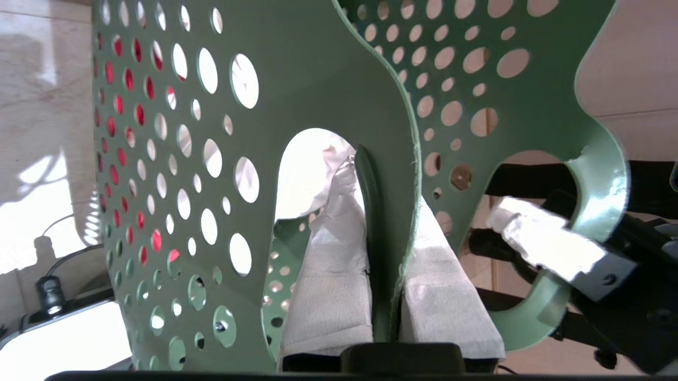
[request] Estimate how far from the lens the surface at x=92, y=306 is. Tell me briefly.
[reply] In camera coordinates, the surface at x=92, y=306 has a depth of 46.2 cm.
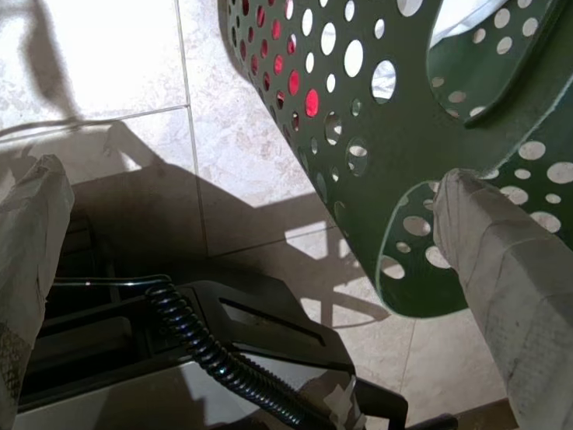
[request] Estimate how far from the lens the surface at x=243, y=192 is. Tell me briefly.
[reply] In camera coordinates, the surface at x=243, y=192 has a depth of 64.5 cm.
